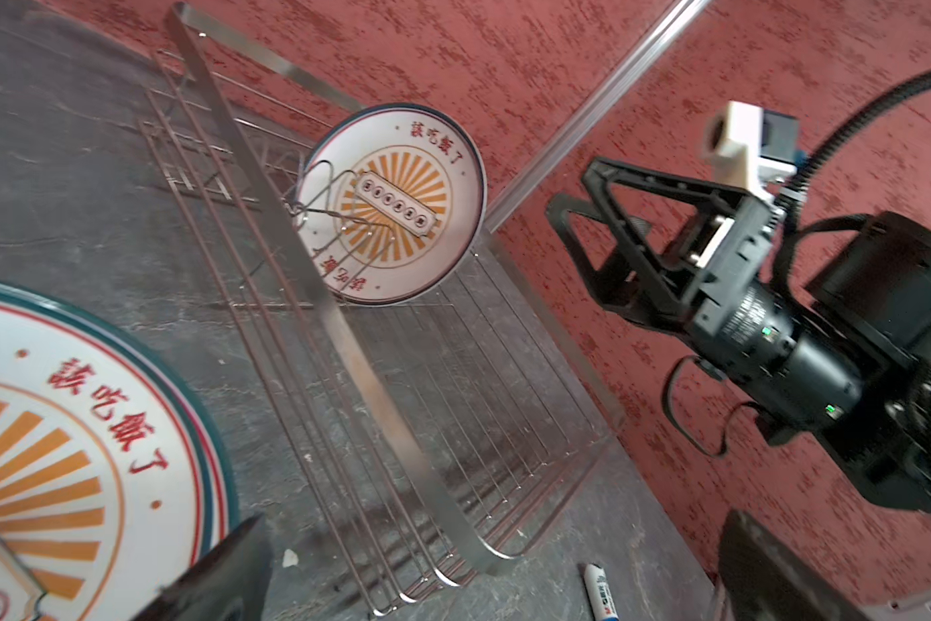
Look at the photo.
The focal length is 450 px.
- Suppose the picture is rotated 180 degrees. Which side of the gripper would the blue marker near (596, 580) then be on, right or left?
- left
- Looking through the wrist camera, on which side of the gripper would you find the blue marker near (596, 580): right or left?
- right
